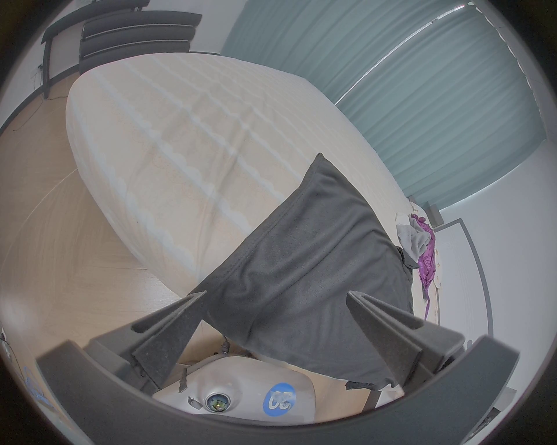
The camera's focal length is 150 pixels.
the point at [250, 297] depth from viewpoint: 6 in
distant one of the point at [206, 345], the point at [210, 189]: The point at [206, 345]
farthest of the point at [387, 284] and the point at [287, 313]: The point at [387, 284]
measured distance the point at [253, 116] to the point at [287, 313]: 14 in
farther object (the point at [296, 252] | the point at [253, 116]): The point at [253, 116]
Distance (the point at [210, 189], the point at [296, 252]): 5 in
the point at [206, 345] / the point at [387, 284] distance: 24 in
